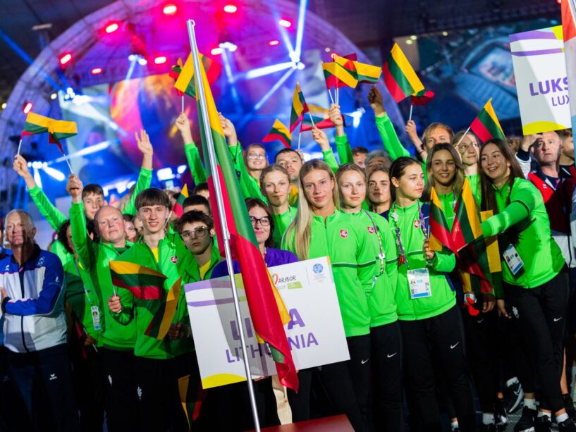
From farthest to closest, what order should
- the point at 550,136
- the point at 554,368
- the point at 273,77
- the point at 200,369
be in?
the point at 273,77
the point at 550,136
the point at 554,368
the point at 200,369

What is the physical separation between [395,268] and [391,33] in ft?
24.9

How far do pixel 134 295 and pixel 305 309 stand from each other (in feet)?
4.53

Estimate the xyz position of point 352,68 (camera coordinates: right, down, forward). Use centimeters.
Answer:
(55, -127, 581)

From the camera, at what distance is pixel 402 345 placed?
4.38 metres

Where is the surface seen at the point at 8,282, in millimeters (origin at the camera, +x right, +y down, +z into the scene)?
(-2043, 484, 4974)

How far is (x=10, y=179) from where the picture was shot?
1148cm

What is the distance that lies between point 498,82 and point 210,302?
29.6ft

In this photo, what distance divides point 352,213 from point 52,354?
246cm

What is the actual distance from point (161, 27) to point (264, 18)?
176 cm

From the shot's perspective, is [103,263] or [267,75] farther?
[267,75]

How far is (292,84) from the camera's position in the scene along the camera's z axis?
1151 centimetres

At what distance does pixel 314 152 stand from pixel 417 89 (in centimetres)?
542

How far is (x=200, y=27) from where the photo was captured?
11.5 meters

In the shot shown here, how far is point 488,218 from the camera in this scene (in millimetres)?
4508

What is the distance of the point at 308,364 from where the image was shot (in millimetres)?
3468

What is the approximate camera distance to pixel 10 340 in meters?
4.95

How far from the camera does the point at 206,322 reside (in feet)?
11.1

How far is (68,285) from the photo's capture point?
18.9 ft

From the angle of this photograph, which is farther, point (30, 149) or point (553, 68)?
point (30, 149)

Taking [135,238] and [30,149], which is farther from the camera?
[30,149]

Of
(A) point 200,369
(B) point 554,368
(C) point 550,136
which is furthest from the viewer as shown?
(C) point 550,136

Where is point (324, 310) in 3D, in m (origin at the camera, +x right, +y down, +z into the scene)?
(0.19, 0.49, 3.52)
